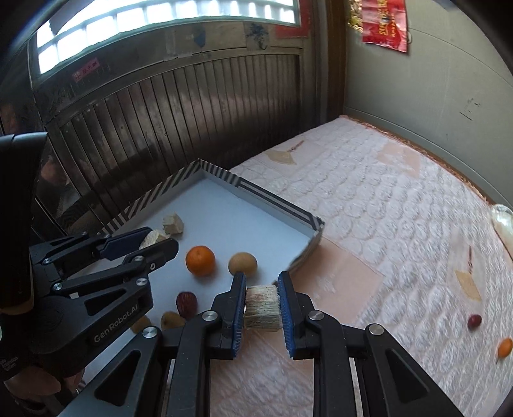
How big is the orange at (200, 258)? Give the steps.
True span ≈ 3.1 cm
Edge pixels: (200, 246), (200, 276)
Apparent span = 276 − 246 = 30 px
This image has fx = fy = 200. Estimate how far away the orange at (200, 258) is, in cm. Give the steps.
Depth = focal length × true span / apparent span = 200 × 3.1 / 30 = 20.7 cm
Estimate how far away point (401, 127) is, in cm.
49.2
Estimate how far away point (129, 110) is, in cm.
23.6
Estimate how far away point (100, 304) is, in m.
0.070
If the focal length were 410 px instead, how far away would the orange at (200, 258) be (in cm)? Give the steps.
Depth = focal length × true span / apparent span = 410 × 3.1 / 30 = 42.4 cm
